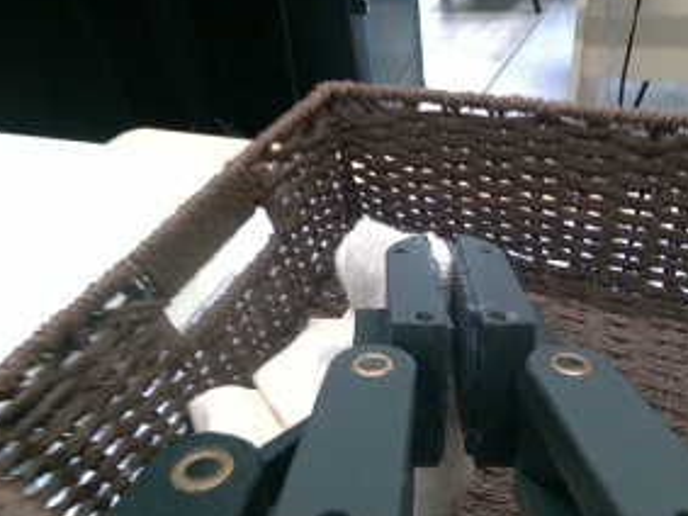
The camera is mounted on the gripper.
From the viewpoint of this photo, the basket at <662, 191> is 26.0 centimeters away.
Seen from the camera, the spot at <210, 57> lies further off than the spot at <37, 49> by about 28.2 centimeters.
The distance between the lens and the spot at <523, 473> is 7.3 centimeters.
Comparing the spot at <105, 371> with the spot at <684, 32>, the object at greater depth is the spot at <684, 32>.
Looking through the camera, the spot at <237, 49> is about 147.0 centimeters away.
